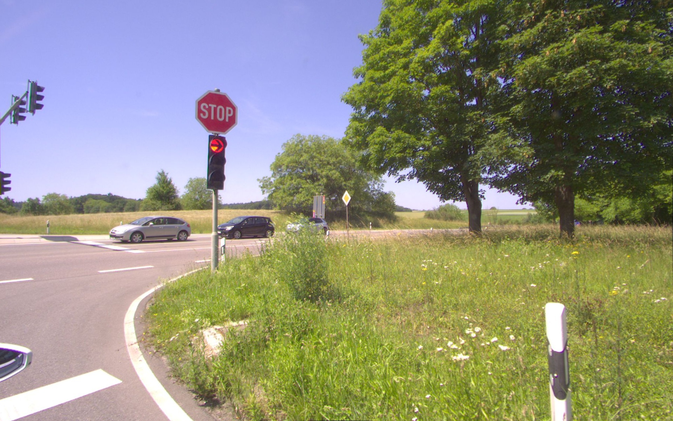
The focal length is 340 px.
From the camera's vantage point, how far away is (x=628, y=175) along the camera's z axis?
10488mm

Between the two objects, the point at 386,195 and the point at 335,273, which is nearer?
the point at 335,273

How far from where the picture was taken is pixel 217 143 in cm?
747

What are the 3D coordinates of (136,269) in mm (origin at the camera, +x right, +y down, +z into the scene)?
(-6030, 1526, 10378)

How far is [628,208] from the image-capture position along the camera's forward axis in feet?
124

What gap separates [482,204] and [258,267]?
11.8m

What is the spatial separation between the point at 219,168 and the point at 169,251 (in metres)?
9.66

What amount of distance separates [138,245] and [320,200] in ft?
88.6

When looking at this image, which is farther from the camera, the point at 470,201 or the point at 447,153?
the point at 470,201

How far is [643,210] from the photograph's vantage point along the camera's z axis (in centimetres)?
3701

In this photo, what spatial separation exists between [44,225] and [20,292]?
96.6 ft

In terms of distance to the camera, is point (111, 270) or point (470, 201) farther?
point (470, 201)

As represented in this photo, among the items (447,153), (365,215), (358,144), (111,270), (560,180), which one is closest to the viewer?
(111,270)

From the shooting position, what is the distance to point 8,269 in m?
9.74

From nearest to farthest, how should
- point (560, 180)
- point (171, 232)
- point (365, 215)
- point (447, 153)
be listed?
point (560, 180) < point (447, 153) < point (171, 232) < point (365, 215)

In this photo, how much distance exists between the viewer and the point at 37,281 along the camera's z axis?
8286 millimetres

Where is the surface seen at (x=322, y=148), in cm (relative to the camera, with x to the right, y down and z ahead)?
(-219, -1007, 5283)

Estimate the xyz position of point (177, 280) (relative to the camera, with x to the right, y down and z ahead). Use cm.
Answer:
(-374, 144, 810)

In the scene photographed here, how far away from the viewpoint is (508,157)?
11.1 meters

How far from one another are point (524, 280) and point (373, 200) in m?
54.6

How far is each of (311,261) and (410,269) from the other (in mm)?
2814

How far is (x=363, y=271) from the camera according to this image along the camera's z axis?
23.1 ft

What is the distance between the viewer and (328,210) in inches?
1920
